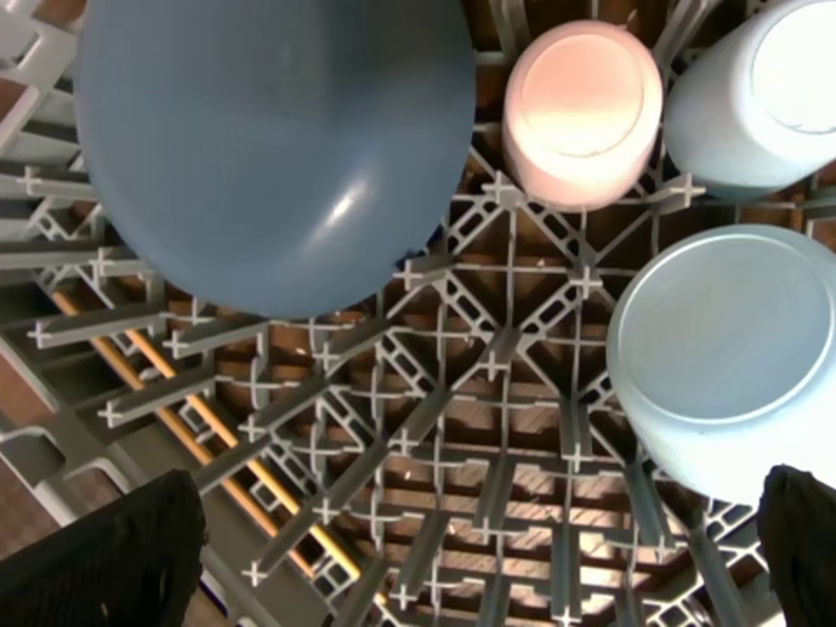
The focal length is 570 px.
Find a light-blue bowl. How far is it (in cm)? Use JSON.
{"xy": [761, 356], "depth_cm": 20.3}
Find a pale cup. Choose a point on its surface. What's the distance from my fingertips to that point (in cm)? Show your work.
Where the fingertips would meet: at (467, 518), depth: about 9.5 cm
Pale cup: at (579, 94), depth: about 20.7 cm
Ahead = object depth - fingertip depth = 20.7 - 9.5 = 11.2 cm
Right of the fingertips: about 4.1 cm
Down from the fingertips: about -11.4 cm
Straight-line distance = sqrt(ahead^2 + right^2 + down^2) = sqrt(11.2^2 + 4.1^2 + (-11.4)^2) = 16.5 cm
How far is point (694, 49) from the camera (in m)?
0.29
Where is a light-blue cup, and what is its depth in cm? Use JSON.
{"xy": [788, 87], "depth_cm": 19.3}
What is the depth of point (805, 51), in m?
0.19
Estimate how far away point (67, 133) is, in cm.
33.6
